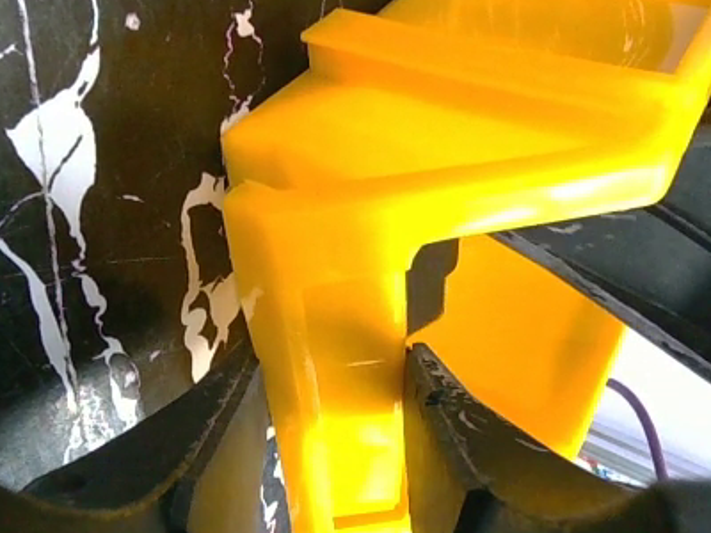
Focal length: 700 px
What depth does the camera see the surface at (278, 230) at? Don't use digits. One hundred seventeen millimetres
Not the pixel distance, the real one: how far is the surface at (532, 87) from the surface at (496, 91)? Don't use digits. Six millimetres
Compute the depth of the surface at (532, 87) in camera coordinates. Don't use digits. One hundred twenty-five millimetres
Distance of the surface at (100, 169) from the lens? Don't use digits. One hundred ten millimetres
